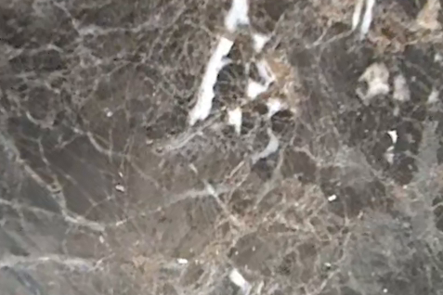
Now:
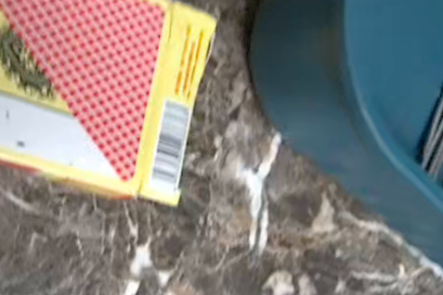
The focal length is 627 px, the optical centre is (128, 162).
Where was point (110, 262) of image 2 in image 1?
[204, 8]
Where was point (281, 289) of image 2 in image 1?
[376, 86]
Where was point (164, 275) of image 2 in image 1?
[260, 40]
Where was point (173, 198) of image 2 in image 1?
out of view
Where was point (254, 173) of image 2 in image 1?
out of view
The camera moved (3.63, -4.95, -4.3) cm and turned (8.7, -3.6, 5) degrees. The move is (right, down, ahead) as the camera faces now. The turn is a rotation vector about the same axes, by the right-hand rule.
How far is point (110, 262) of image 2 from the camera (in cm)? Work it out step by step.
In image 1: (204, 8)
Lens distortion: small, but non-square pixels can throw off triangulation
Depth by eye ~ 22.3 cm
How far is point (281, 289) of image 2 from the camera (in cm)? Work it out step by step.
In image 1: (376, 86)
Lens distortion: small, but non-square pixels can throw off triangulation
Depth by eye ~ 25.9 cm
